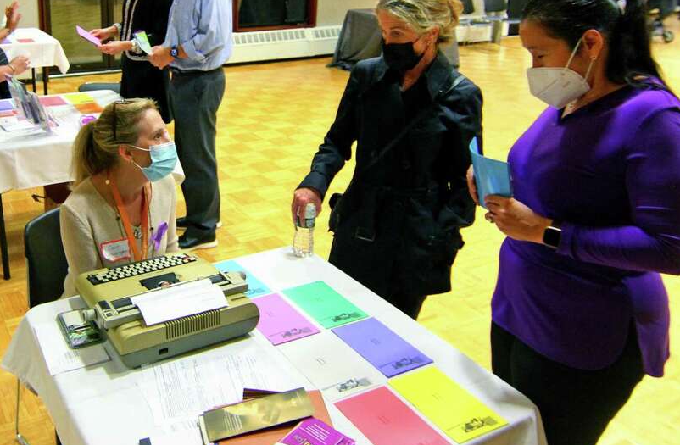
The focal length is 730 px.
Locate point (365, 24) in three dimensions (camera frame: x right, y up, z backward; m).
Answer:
(0.33, 2.55, -9.29)

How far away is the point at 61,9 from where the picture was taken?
8.16 meters

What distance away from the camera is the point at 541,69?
1.63 m

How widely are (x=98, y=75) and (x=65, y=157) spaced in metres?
5.29

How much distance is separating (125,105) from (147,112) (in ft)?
0.23

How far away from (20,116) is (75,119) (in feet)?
0.93

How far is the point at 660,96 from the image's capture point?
1532 millimetres

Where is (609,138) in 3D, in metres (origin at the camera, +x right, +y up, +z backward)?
(0.57, 0.18, -1.57)

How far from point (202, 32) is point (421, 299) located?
2190 millimetres

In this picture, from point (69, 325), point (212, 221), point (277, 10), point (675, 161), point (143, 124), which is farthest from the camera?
point (277, 10)

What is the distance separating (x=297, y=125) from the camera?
22.4 ft

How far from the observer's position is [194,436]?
4.87 feet

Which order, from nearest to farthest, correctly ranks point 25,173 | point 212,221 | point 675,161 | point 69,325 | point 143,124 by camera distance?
point 675,161 < point 69,325 < point 143,124 < point 25,173 < point 212,221

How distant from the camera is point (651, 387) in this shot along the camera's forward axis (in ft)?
10.5

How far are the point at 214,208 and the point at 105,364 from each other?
8.56 feet

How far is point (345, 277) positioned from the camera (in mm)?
2221

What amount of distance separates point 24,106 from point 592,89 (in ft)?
9.85

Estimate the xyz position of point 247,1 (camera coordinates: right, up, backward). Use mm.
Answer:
(-1249, 2979, -9598)

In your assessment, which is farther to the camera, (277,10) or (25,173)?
(277,10)

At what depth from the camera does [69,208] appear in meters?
2.15

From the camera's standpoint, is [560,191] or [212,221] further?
[212,221]

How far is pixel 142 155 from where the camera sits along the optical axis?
225cm

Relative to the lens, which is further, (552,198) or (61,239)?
(61,239)
